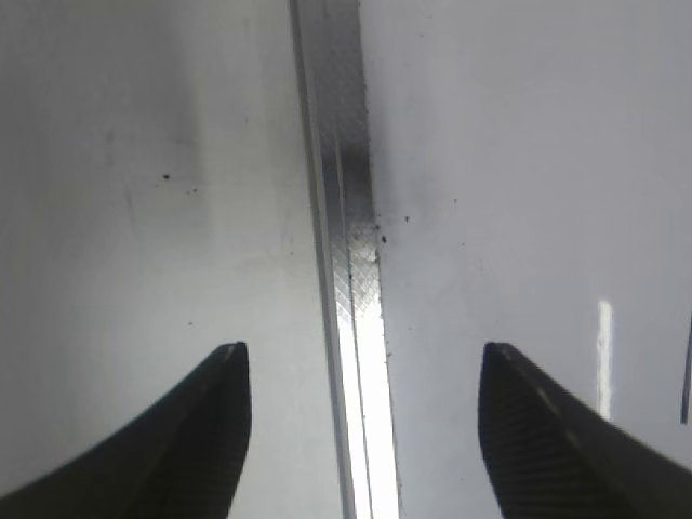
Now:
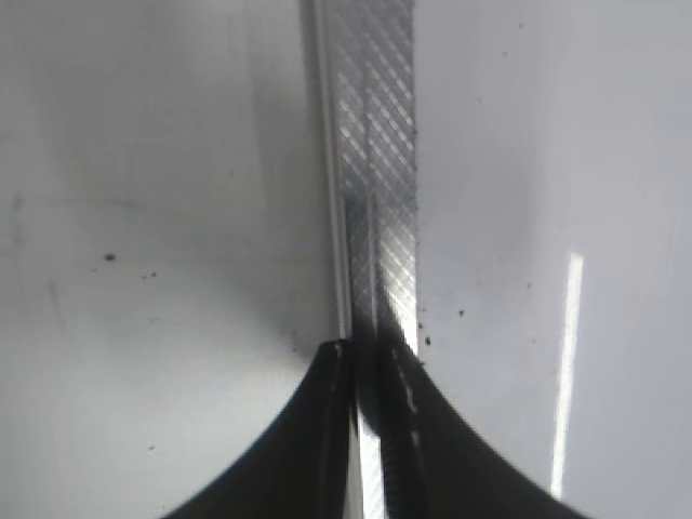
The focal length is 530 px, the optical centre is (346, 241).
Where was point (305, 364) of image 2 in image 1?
[299, 265]
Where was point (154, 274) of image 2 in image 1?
[195, 190]
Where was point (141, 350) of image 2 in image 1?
[184, 246]
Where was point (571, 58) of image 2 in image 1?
[475, 47]
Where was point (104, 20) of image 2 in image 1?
[170, 21]
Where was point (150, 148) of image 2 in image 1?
[195, 103]
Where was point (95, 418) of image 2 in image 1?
[150, 297]
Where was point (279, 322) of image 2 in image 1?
[280, 231]
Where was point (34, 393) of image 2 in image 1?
[110, 273]
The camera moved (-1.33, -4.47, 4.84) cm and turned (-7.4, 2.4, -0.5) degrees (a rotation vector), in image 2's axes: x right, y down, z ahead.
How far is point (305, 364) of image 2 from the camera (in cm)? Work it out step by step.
In image 1: (299, 265)
Lens distortion: small
With the camera's turn undone = (299, 265) rotated by (7.4, -2.4, 0.5) degrees = (276, 196)
Shift in y = 196 - 364 = -168 px
Pixels from centre = 196 - 241 = -45 px
Depth = (focal length * move down - pixels from centre * move ahead) / shift = (530 * (-4.47) - (-45) * 4.84) / (-168) = (-2369.1 - (-217.8)) / (-168) = -2151.3 / (-168) = 12.8 cm
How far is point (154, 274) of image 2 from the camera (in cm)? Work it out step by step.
In image 1: (195, 190)
Lens distortion: small
With the camera's turn undone = (195, 190) rotated by (7.4, -2.4, 0.5) degrees = (168, 117)
Shift in y = 117 - 274 = -157 px
Pixels from centre = 117 - 241 = -124 px
Depth = (focal length * move down - pixels from centre * move ahead) / shift = (530 * (-4.47) - (-124) * 4.84) / (-157) = (-2369.1 - (-600.16)) / (-157) = -1768.94 / (-157) = 11.3 cm
